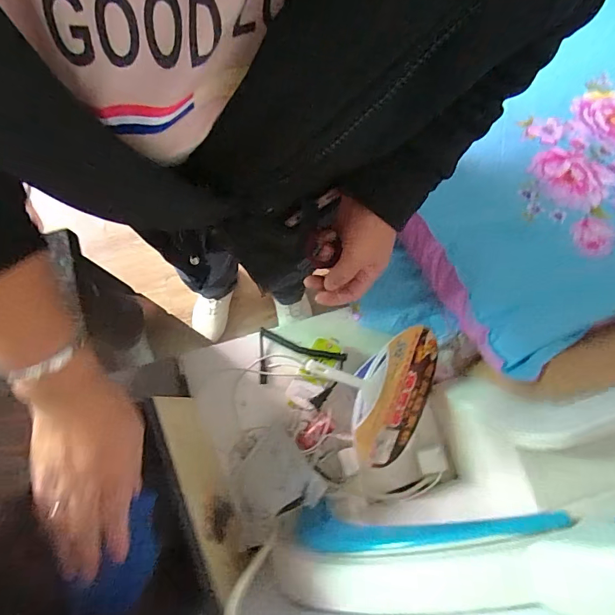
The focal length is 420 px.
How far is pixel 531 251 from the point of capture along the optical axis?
0.609 metres

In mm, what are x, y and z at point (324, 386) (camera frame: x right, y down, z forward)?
(28, 130, 693)

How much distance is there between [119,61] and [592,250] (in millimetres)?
648

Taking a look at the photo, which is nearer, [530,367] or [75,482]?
[75,482]

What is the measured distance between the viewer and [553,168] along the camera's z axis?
2.087 ft

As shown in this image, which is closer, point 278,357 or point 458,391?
point 458,391

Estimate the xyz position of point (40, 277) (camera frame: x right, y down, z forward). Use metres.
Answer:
(-0.204, -0.023, 0.321)

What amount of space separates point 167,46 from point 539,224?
589mm

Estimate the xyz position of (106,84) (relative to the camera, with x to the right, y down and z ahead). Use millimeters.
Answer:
(-92, -102, 192)

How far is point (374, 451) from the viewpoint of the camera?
2.110 feet

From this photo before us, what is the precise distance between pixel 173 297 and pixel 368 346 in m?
0.793

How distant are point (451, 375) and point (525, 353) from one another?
0.203 meters

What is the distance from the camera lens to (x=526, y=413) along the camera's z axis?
0.519 meters

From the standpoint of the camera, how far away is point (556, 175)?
0.632 meters

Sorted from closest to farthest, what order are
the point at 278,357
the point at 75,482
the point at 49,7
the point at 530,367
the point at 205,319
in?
the point at 49,7, the point at 75,482, the point at 530,367, the point at 278,357, the point at 205,319

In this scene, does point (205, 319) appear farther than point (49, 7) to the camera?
Yes

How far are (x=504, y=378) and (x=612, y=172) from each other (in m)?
0.358

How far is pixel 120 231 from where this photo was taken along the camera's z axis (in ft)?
4.451

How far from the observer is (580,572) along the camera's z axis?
0.741 m

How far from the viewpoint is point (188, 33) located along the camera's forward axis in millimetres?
180

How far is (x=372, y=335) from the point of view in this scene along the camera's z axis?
739 millimetres

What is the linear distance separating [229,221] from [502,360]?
1.338 feet

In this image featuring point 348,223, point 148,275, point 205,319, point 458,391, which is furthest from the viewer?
point 148,275
